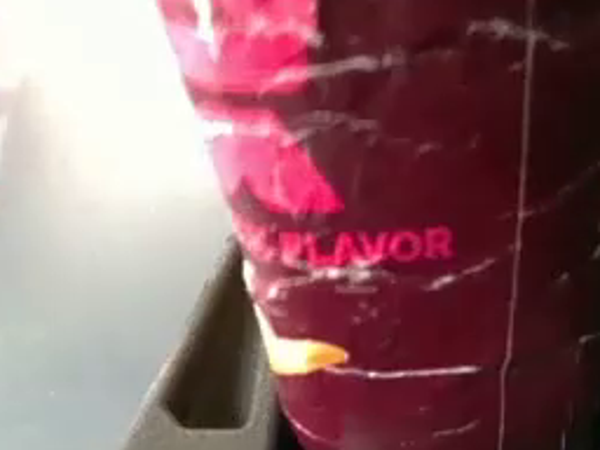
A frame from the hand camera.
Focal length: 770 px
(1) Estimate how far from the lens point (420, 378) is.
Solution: That's 7.2 cm.
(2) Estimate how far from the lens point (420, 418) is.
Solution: That's 7.6 cm.
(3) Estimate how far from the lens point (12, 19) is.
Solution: That's 36.0 cm.
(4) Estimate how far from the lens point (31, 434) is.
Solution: That's 19.2 cm.
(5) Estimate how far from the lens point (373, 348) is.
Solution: That's 7.0 cm.
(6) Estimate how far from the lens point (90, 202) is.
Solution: That's 25.4 cm.
